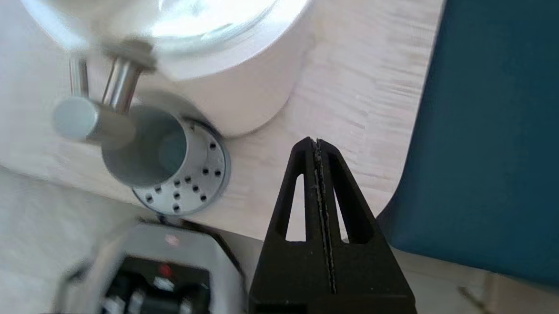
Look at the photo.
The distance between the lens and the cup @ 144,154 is 32.0 cm.
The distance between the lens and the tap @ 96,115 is 16.1 cm.
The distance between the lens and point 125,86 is 19.6 cm.
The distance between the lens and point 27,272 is 112.1 cm.
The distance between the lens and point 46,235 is 113.3 cm.
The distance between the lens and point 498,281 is 112.1 cm.
